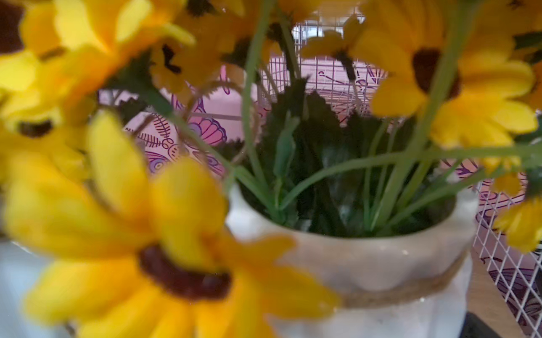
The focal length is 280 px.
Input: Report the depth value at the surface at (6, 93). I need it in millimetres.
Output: 78 mm
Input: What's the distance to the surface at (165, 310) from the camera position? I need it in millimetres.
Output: 47 mm
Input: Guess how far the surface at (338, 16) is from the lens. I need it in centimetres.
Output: 5.3 cm
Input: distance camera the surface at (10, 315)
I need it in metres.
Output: 0.106 m
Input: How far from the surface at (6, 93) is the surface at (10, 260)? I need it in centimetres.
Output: 5.2 cm
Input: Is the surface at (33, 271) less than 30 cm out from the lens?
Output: Yes
